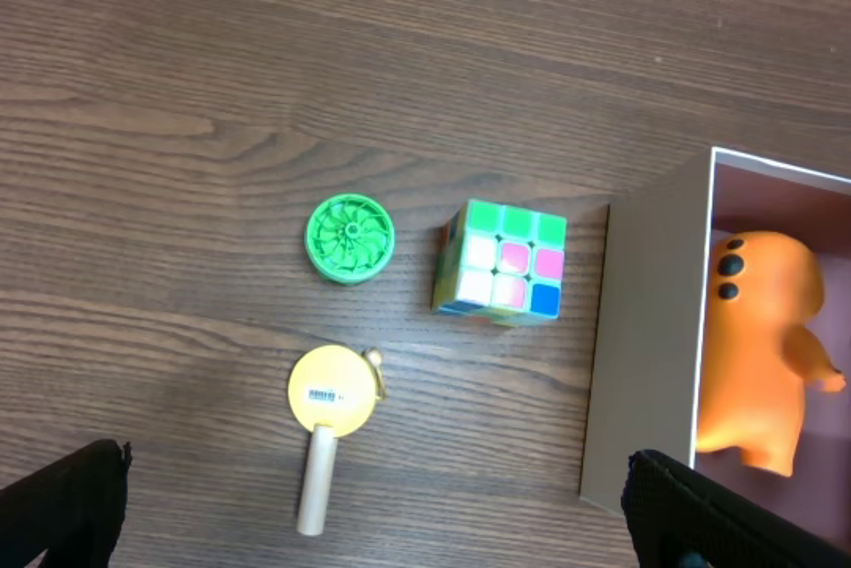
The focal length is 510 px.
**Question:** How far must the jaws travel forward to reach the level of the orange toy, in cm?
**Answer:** 15.8 centimetres

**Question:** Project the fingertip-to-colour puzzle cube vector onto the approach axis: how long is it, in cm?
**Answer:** 18.2 centimetres

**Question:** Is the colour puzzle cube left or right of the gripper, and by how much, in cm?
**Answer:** Right by 6.7 centimetres

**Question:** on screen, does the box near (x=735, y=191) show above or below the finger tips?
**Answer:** Above

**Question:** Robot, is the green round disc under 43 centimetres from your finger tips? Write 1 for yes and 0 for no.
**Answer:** 1

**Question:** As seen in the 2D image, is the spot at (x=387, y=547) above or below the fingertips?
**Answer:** Below

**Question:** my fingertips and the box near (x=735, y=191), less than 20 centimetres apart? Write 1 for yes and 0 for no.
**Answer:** 0

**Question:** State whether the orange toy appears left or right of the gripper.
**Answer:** Right

